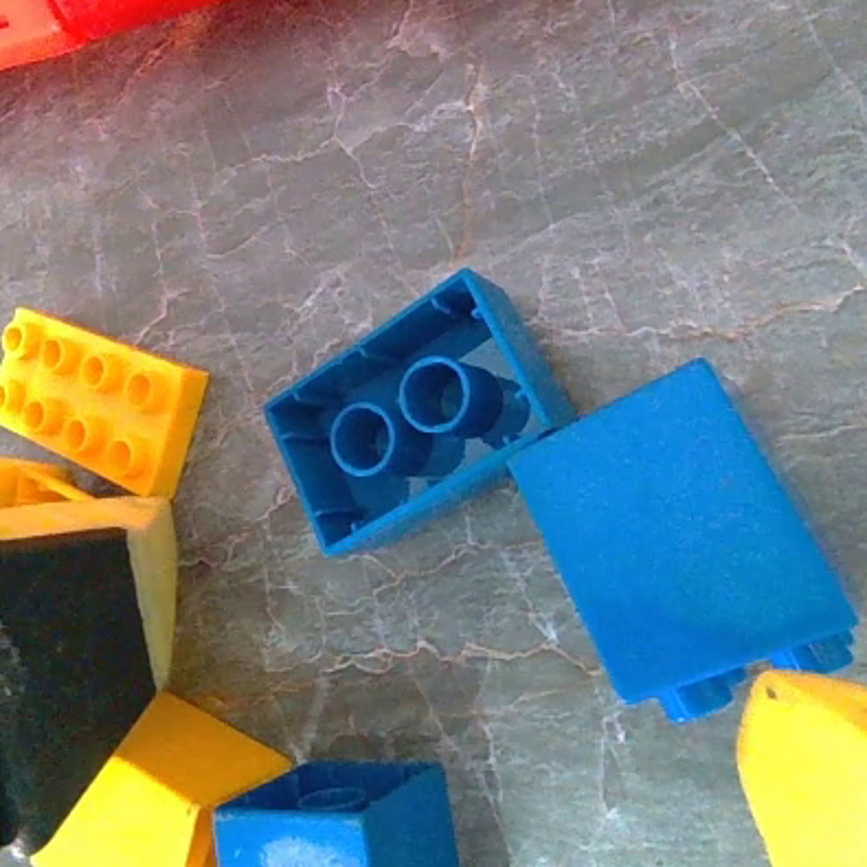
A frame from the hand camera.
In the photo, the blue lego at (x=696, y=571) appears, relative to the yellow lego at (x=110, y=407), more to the right.
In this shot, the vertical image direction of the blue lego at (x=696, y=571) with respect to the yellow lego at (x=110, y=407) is down.
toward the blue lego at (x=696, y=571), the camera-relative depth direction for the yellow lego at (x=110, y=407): closer
